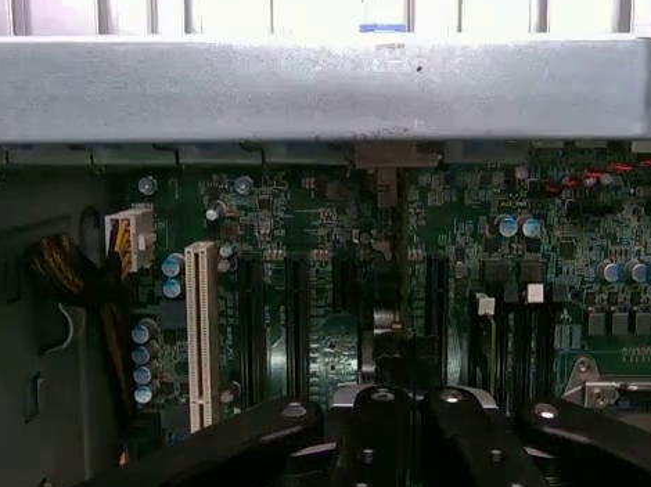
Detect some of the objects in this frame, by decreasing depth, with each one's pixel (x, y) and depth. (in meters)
black memory slot: [254, 357], 0.242 m
black memory slot: [474, 347], 0.241 m
black memory slot: [522, 338], 0.239 m
black memory slot: [545, 316], 0.236 m
black memory slot: [297, 269], 0.236 m
black memory slot: [344, 264], 0.234 m
blue capacitor: [531, 228], 0.233 m
black memory slot: [437, 274], 0.233 m
white slot connector: [201, 258], 0.226 m
white slot connector: [140, 234], 0.220 m
black cable bundle: [56, 266], 0.171 m

